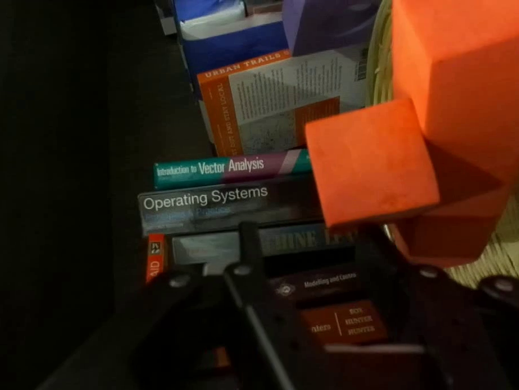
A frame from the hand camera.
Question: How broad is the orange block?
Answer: Probably around 3.6 cm.

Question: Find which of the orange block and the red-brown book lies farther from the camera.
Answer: It would be the red-brown book.

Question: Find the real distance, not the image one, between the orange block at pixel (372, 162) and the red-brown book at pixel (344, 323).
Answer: My estimate is 19.3 cm.

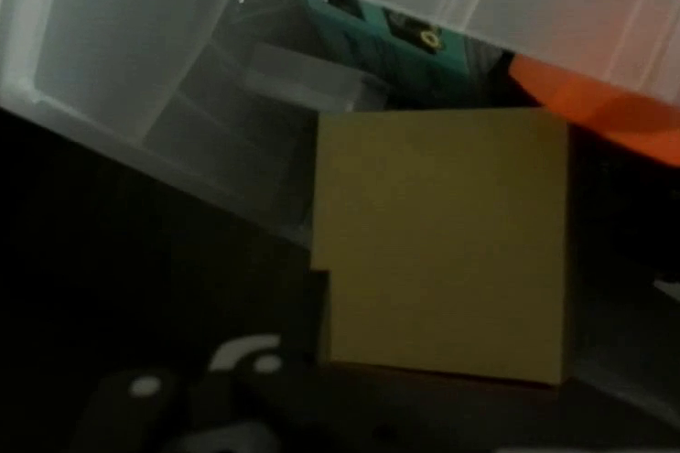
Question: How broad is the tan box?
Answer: Probably around 9.7 cm.

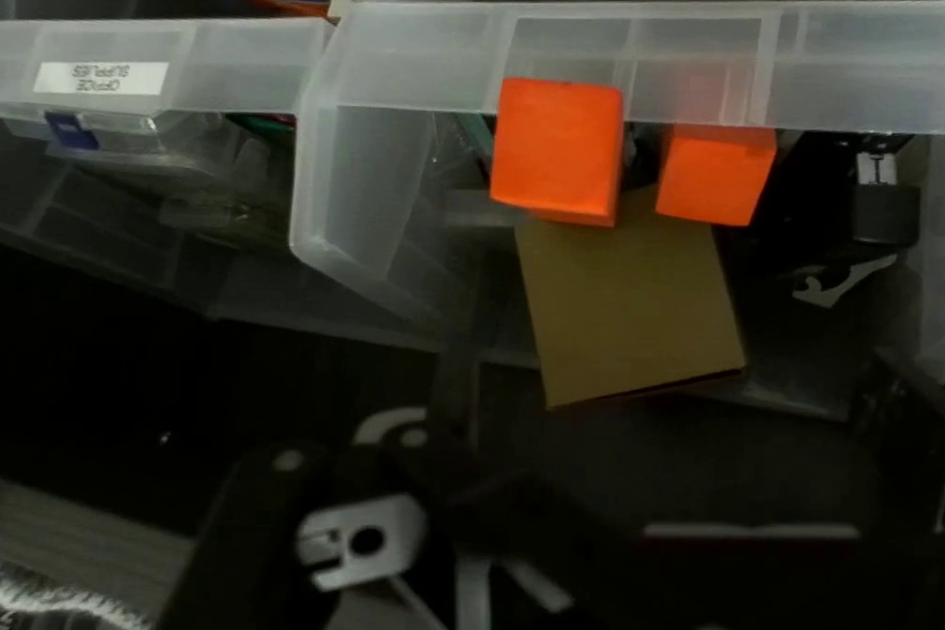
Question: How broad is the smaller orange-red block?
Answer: Probably around 3.7 cm.

